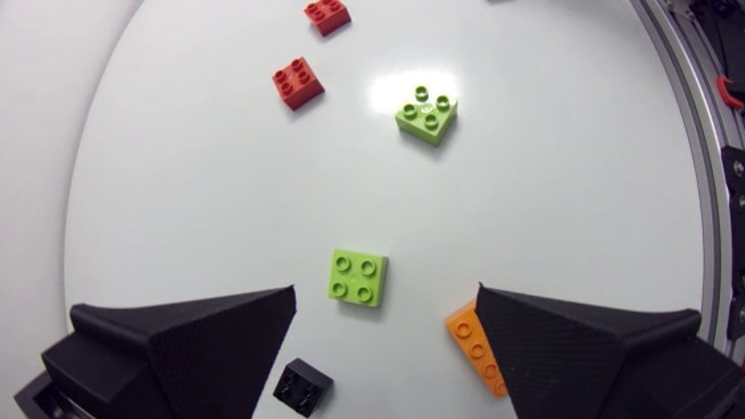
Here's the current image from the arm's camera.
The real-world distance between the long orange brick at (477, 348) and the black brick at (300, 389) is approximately 12.0 cm.
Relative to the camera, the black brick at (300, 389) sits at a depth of 17.5 cm.
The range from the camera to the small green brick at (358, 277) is 17.9 cm.
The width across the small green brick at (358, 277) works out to 3.4 cm.
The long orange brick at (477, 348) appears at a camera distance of 15.9 cm.
